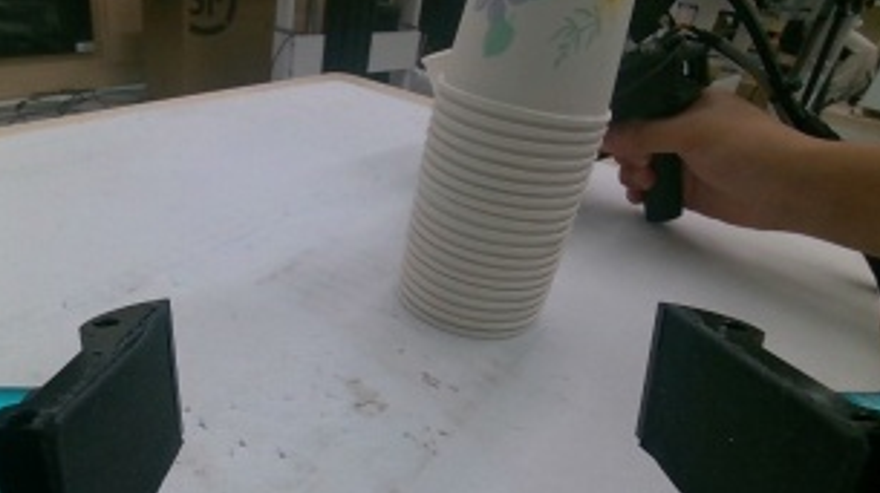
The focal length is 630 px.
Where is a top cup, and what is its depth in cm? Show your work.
Position in the image: (540, 38)
Endpoints: (451, 50), (621, 50)
Size in the image = 621 - 451 = 170 px
Physical size ≈ 6.2 cm
Depth = focal length · physical size / size in the image = 630 · 6.2 / 170 = 23.0 cm
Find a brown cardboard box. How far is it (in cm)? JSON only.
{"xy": [209, 21], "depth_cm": 237.1}
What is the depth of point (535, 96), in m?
0.229
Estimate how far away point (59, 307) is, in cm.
26.2
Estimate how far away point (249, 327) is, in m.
0.268
